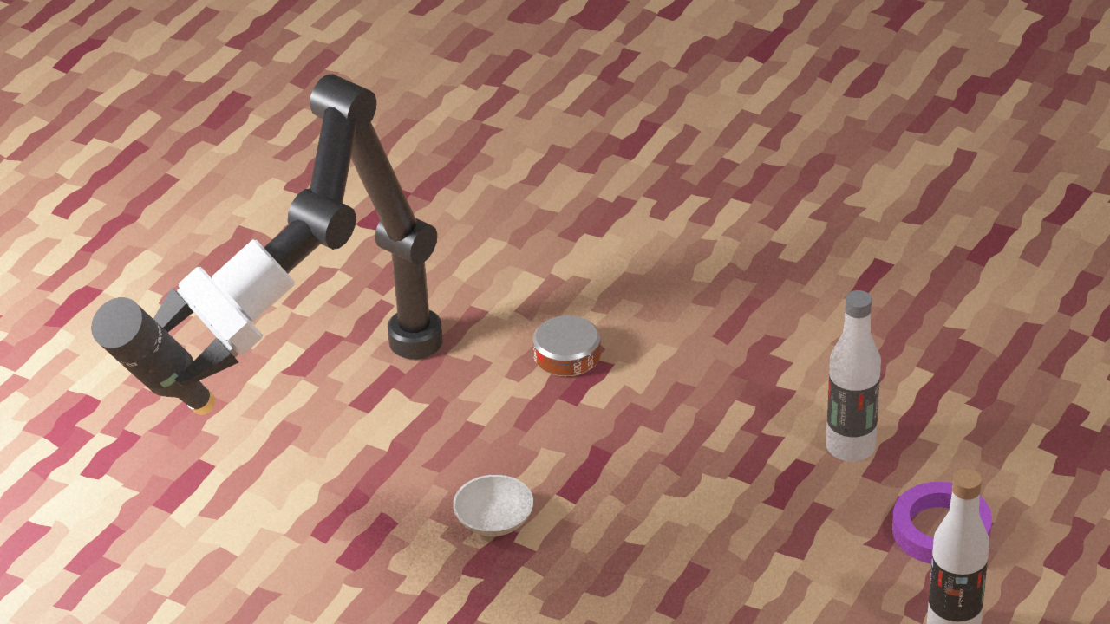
camera range to the can near (566, 346):
3.29 meters
measured depth of the bottle near (853, 384):
3.08 meters
estimated depth of the bowl near (492, 504):
3.12 meters
point-to-point distance the can near (566, 346)–the bottle near (853, 384):
0.40 meters
camera-to-surface at (1093, 295) distance:
3.38 meters
